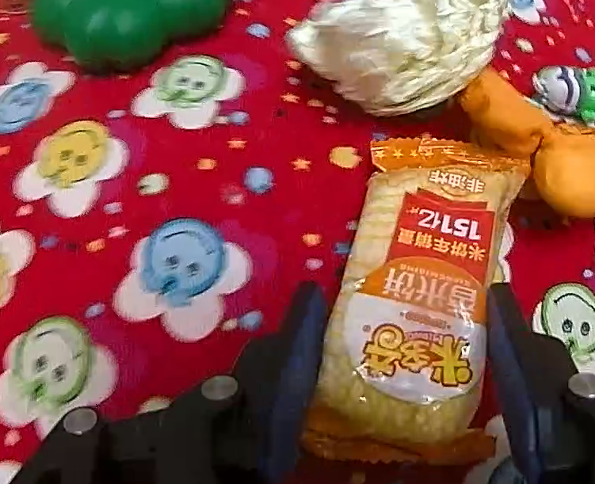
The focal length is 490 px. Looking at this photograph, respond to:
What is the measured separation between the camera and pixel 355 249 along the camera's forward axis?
124mm

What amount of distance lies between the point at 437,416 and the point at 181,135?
0.401ft

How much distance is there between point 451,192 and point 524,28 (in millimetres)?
138

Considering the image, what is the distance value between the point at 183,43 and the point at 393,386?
15.4cm

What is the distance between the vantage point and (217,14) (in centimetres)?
18.5

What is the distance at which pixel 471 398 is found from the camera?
103 mm

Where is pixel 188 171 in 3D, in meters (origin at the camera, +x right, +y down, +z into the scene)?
(-0.037, -0.022, 0.159)

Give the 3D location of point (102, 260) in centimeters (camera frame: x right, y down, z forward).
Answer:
(-6.1, 0.7, 14.3)

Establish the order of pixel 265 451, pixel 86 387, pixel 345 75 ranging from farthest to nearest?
pixel 345 75 → pixel 86 387 → pixel 265 451

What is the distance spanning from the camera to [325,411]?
10.8 cm

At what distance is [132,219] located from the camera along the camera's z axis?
151 millimetres

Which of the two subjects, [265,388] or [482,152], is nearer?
[265,388]

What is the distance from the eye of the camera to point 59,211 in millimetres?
150

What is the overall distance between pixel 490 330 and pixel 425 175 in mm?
49

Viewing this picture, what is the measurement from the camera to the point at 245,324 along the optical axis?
0.450 feet

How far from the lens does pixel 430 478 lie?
0.118m

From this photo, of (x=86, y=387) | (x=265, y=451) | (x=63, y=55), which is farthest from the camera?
(x=63, y=55)

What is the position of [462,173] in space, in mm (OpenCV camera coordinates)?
(46, -19, 131)

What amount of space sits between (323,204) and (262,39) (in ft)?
0.268

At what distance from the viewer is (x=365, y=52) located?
14.0cm

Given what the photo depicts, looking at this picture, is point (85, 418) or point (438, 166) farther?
point (438, 166)

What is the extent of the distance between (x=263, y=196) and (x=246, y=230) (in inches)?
0.52
